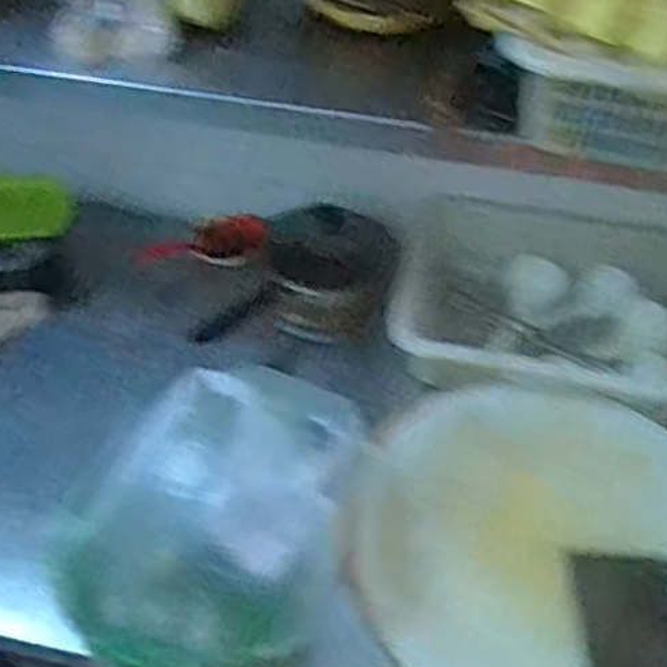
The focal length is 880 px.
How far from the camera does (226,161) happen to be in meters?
1.17

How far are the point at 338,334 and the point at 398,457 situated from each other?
17.7 cm

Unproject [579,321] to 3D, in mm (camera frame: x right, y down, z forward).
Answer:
(300, -16, 1084)

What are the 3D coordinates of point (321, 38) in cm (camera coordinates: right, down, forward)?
(-1.1, -27.5, 80.4)

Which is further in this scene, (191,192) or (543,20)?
(191,192)

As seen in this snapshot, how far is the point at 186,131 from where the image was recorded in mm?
1162

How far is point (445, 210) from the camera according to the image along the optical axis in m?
1.16

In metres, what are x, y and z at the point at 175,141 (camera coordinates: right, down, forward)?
(-0.213, -0.259, 1.171)

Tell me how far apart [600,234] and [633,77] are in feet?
1.84

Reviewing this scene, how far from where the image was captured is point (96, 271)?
3.632 ft

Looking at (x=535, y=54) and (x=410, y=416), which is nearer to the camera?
(x=535, y=54)

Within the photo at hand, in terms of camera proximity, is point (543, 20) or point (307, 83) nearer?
point (543, 20)

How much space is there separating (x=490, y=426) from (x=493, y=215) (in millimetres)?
333

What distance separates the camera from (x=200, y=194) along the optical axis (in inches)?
47.11

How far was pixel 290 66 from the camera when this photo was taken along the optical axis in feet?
2.69

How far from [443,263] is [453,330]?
0.385 feet

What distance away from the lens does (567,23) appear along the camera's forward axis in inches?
23.88

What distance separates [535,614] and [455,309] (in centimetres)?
38.1

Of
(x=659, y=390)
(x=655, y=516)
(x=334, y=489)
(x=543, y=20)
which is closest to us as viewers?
(x=543, y=20)

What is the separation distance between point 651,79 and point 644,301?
51.6cm

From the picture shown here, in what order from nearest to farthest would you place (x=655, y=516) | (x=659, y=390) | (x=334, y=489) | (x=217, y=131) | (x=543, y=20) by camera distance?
(x=543, y=20), (x=334, y=489), (x=655, y=516), (x=659, y=390), (x=217, y=131)

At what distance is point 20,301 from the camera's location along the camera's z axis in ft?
3.52

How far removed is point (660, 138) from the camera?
65.8cm
